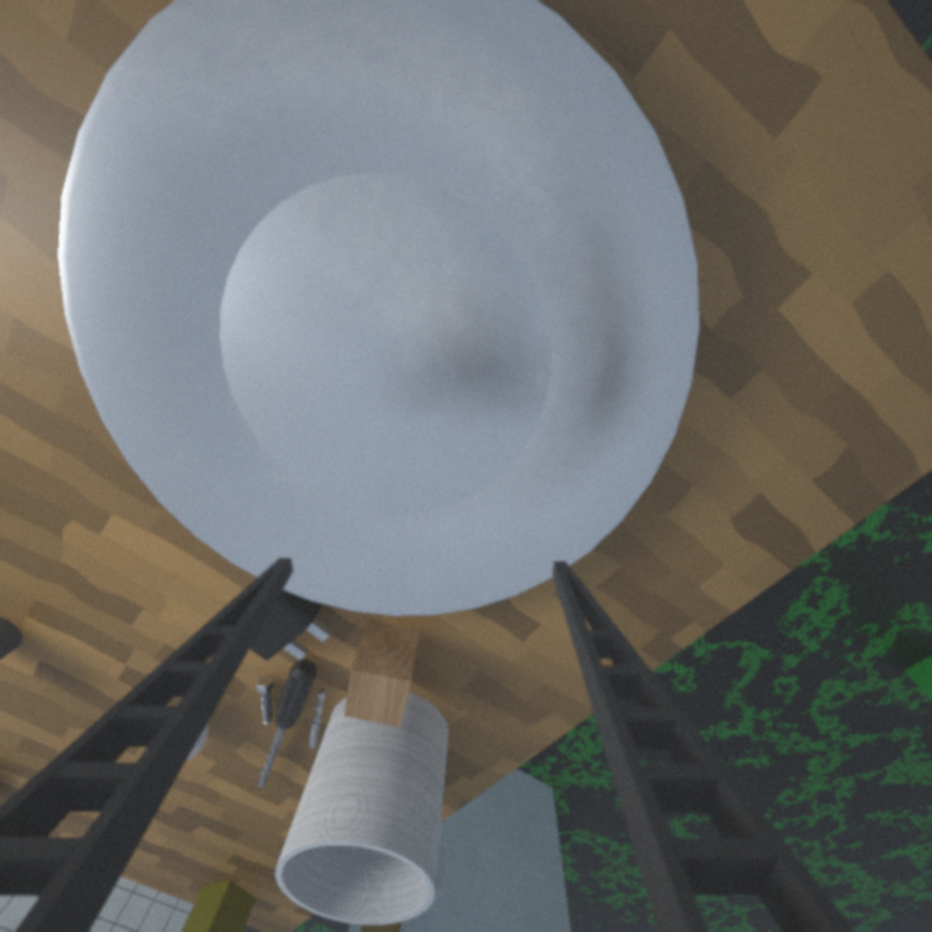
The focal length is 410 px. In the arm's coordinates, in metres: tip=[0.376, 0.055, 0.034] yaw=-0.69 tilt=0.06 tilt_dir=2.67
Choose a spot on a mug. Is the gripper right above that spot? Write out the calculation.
Mug: at (371, 809)
Where the gripper would land: (449, 453)
Gap right in the image: about -0.032 m
Gap up in the image: about -0.168 m
Image right, in the arm's axes = (cos(yaw), sin(yaw)) = (cos(-0.69), sin(-0.69)) = (0.771, -0.637)
Image up, in the arm's axes = (-sin(yaw), cos(yaw)) = (0.637, 0.771)
Move = gap right * image right + gap up * image up = -0.032 * (0.771, -0.637) + (-0.168) * (0.637, 0.771) = (-0.132, -0.109) m
New position = tip + move = (0.376, 0.055) + (-0.132, -0.109) = (0.244, -0.054) m
Distance to move = sqrt((-0.132)^2 + (-0.109)^2) = 0.171 m
Lined up (within 0.02 m)? 0.171 >= 0.02, so no
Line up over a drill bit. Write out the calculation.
Drill bit: at (317, 719)
Where the gripper would land: (449, 453)
Gap right in the image: about -0.088 m
Gap up in the image: about -0.196 m
Image right, in the arm's axes = (cos(yaw), sin(yaw)) = (cos(-0.69), sin(-0.69)) = (0.771, -0.637)
Image up, in the arm's axes = (-sin(yaw), cos(yaw)) = (0.637, 0.771)
Move = gap right * image right + gap up * image up = -0.088 * (0.771, -0.637) + (-0.196) * (0.637, 0.771) = (-0.193, -0.095) m
New position = tip + move = (0.376, 0.055) + (-0.193, -0.095) = (0.183, -0.040) m
Distance to move = sqrt((-0.193)^2 + (-0.095)^2) = 0.215 m
Lined up to begin with (within 0.02 m)? 0.215 >= 0.02, so no
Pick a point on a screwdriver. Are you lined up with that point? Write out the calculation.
Screwdriver: at (290, 708)
Where the gripper would land: (449, 453)
Gap right in the image: about -0.098 m
Gap up in the image: about -0.170 m
Image right, in the arm's axes = (cos(yaw), sin(yaw)) = (cos(-0.69), sin(-0.69)) = (0.771, -0.637)
Image up, in the arm's axes = (-sin(yaw), cos(yaw)) = (0.637, 0.771)
Move = gap right * image right + gap up * image up = -0.098 * (0.771, -0.637) + (-0.170) * (0.637, 0.771) = (-0.184, -0.069) m
New position = tip + move = (0.376, 0.055) + (-0.184, -0.069) = (0.192, -0.014) m
Distance to move = sqrt((-0.184)^2 + (-0.069)^2) = 0.197 m
Lined up (within 0.02 m)? 0.197 >= 0.02, so no
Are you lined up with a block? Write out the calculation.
Block: at (381, 673)
Where the gripper would land: (449, 453)
Gap right in the image: about -0.031 m
Gap up in the image: about -0.113 m
Image right, in the arm's axes = (cos(yaw), sin(yaw)) = (cos(-0.69), sin(-0.69)) = (0.771, -0.637)
Image up, in the arm's axes = (-sin(yaw), cos(yaw)) = (0.637, 0.771)
Move = gap right * image right + gap up * image up = -0.031 * (0.771, -0.637) + (-0.113) * (0.637, 0.771) = (-0.096, -0.067) m
New position = tip + move = (0.376, 0.055) + (-0.096, -0.067) = (0.280, -0.012) m
Distance to move = sqrt((-0.096)^2 + (-0.067)^2) = 0.117 m
Lined up (within 0.02 m)? 0.117 >= 0.02, so no
